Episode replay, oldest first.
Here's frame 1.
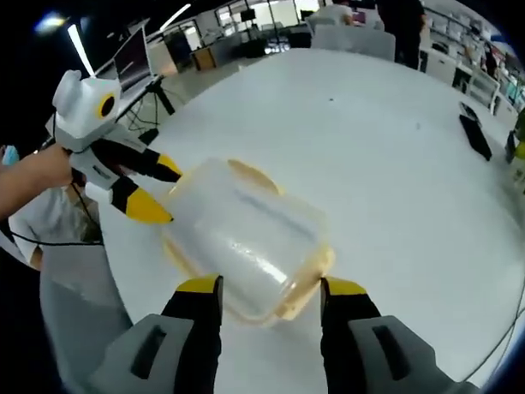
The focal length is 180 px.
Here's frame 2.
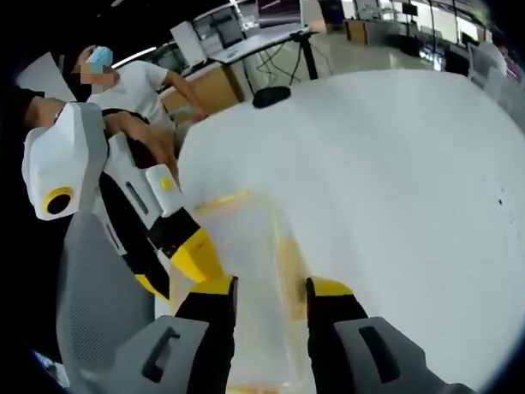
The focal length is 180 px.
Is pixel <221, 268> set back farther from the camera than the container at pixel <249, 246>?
no
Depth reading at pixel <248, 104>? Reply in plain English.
Maybe 0.44 m.
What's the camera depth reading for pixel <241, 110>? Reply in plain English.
Estimated at 0.43 m.
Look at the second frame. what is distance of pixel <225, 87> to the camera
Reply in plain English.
Estimated at 1.56 m.
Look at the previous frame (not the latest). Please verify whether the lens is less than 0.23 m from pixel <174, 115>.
no
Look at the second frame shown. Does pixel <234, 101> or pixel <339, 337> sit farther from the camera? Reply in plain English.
The farther one is pixel <234, 101>.
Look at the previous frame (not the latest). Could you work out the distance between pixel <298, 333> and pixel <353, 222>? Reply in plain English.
Just about 0.14 m.
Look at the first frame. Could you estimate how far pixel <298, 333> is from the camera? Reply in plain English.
The camera is 0.14 m from pixel <298, 333>.
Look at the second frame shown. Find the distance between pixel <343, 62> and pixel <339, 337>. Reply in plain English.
Around 3.31 m.
